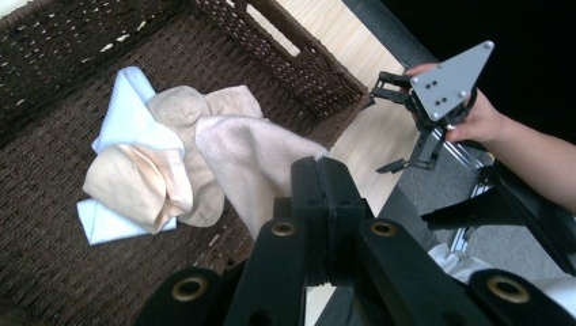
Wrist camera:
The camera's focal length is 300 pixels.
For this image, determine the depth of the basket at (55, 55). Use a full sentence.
The distance between the lens and the basket at (55, 55) is 11.1 inches.
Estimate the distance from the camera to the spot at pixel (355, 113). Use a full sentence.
Relative to the camera, the spot at pixel (355, 113) sits at a depth of 12.6 inches.
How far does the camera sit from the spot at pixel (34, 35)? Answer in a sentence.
The distance between the camera and the spot at pixel (34, 35) comes out to 9.7 inches.
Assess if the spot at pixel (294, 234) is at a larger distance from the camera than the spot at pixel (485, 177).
no
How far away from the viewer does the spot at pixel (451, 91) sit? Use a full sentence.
Measured from the camera, the spot at pixel (451, 91) is 12.5 inches away.
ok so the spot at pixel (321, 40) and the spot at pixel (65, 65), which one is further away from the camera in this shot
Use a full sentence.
Comparing how far the spot at pixel (321, 40) and the spot at pixel (65, 65) are from the camera, the farther is the spot at pixel (321, 40).
